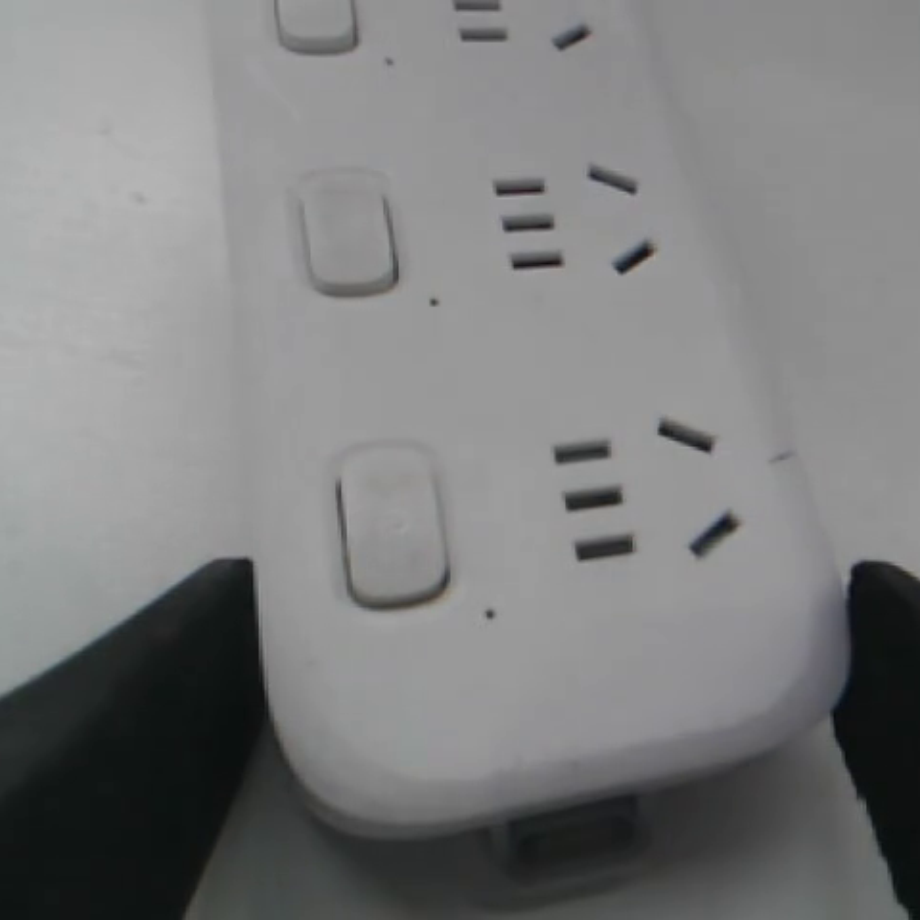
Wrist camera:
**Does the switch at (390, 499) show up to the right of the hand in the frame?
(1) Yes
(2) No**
(2)

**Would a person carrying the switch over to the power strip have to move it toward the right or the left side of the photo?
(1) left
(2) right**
(2)

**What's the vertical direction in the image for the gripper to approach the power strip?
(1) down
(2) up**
(2)

